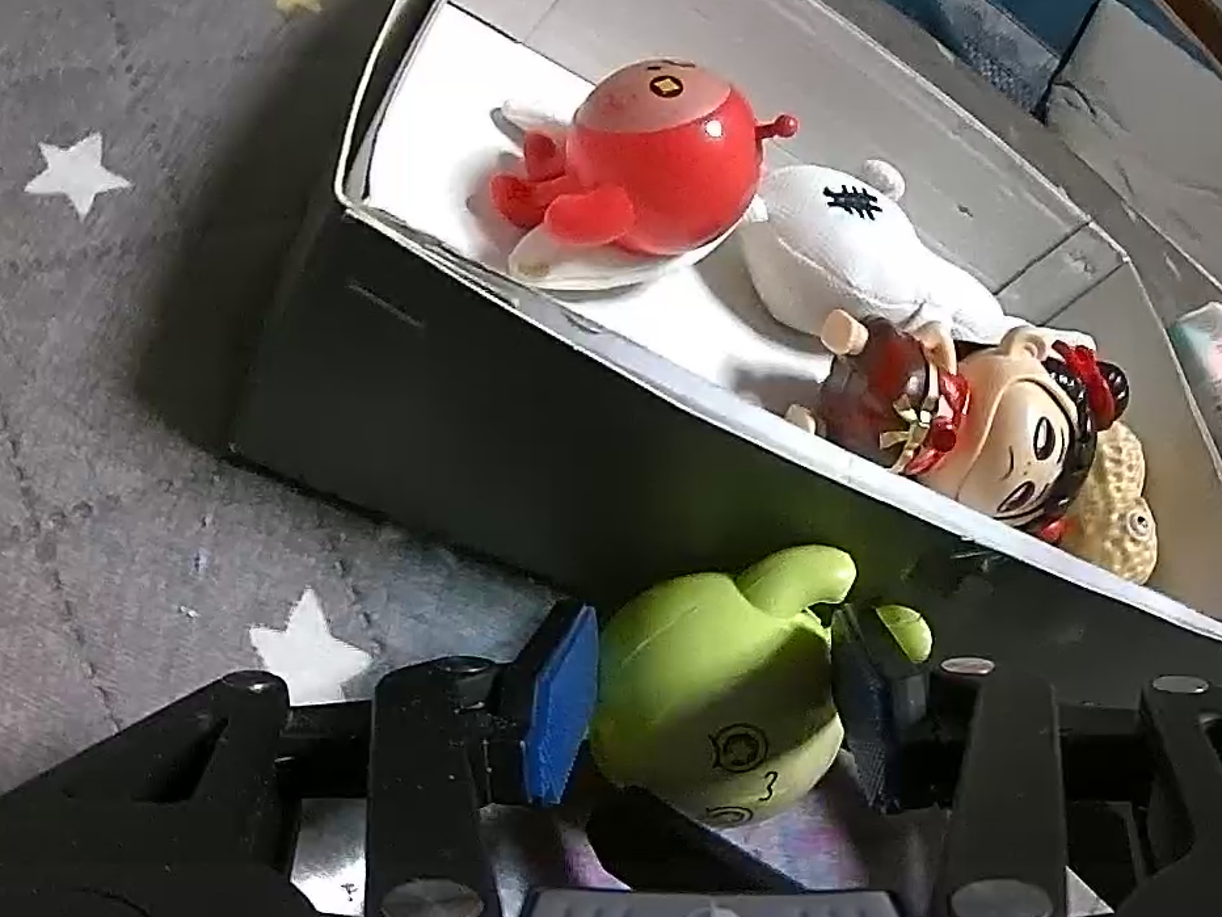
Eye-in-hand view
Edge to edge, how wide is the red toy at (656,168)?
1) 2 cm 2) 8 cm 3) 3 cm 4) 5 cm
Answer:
4)
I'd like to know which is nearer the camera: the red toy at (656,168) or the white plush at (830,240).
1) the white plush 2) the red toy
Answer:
2)
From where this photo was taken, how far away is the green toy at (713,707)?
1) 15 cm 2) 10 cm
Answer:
1)
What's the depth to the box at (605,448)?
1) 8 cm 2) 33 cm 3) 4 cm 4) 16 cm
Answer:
4)
